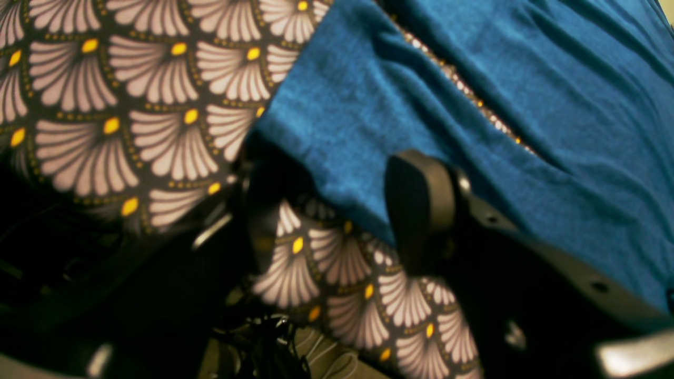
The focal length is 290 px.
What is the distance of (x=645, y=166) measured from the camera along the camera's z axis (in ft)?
0.84

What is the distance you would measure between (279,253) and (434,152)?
10.0 centimetres

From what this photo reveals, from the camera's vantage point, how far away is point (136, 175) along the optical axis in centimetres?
10.1

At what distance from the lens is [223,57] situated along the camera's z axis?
4.80 inches

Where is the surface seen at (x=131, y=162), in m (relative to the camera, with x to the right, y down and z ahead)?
(-0.075, -0.011, 0.101)

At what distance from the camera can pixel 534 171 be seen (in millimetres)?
190

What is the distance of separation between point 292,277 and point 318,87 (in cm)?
8.8

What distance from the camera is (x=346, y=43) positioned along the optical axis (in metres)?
0.14

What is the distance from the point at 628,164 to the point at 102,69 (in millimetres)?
361

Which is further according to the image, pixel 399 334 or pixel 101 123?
pixel 399 334

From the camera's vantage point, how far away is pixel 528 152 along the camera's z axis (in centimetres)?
18.9

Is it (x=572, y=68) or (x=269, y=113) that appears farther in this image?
(x=572, y=68)

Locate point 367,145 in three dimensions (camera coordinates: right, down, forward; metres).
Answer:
(0.013, -0.024, 0.142)

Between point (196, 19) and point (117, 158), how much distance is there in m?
0.07

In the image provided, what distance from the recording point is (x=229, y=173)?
115 mm

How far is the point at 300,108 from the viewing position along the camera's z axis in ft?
0.42

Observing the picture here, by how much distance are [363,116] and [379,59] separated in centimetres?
3.6

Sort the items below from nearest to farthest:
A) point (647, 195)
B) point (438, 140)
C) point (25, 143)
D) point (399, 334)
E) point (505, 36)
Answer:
point (25, 143) < point (399, 334) < point (438, 140) < point (505, 36) < point (647, 195)

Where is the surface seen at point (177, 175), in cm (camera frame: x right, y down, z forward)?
(-6.2, -0.6, 10.7)

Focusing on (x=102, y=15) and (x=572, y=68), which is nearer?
(x=102, y=15)

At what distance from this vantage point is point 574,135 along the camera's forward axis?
0.21 m

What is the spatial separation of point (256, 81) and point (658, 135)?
0.38m

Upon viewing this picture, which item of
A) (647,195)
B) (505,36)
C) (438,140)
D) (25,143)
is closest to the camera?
(25,143)
